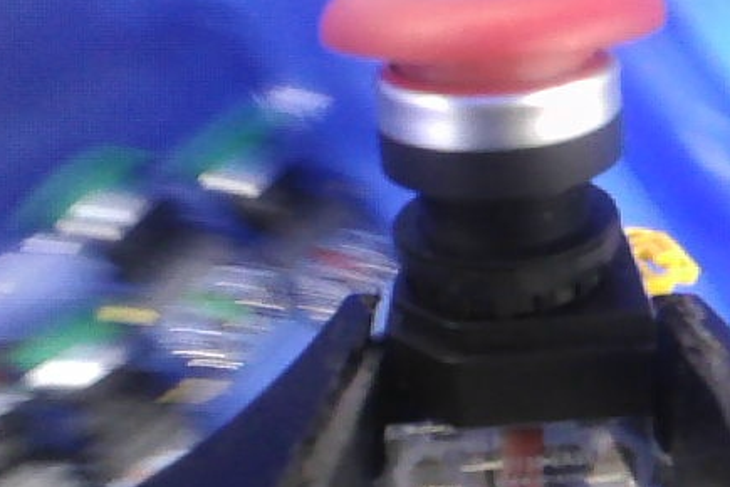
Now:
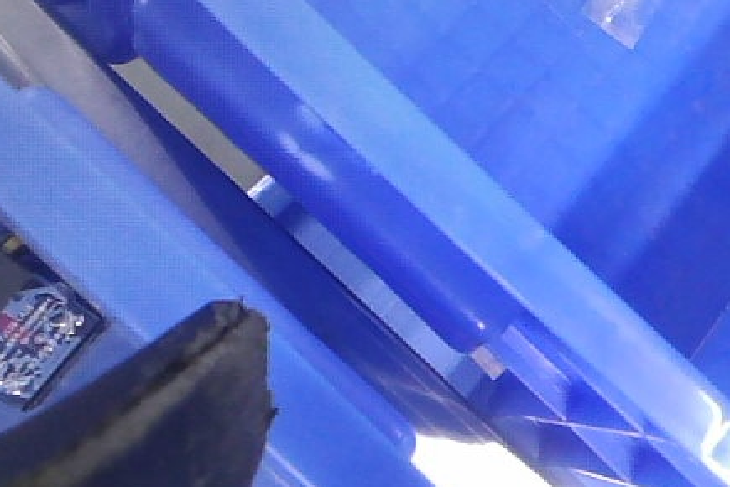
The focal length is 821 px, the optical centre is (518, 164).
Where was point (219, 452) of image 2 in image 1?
on the gripper
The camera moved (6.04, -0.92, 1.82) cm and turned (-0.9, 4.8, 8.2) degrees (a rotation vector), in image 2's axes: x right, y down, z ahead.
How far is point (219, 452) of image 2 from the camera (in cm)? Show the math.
Match in image 1: it moves with the camera, so can't triangulate
Estimated depth ≈ 9.4 cm
